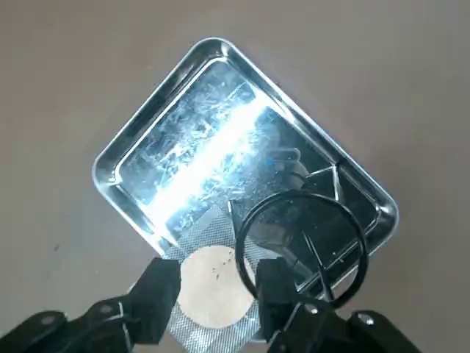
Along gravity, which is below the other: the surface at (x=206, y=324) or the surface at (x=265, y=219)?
the surface at (x=265, y=219)
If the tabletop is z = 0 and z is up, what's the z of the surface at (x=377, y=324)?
approx. 210 mm
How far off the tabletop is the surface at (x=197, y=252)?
approx. 17 mm
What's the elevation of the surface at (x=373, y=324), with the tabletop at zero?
approx. 210 mm
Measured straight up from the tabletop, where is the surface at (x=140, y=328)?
approx. 212 mm
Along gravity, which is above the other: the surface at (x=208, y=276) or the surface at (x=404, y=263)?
the surface at (x=208, y=276)
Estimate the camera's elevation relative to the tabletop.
approx. 298 mm
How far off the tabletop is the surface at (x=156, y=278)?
approx. 190 mm
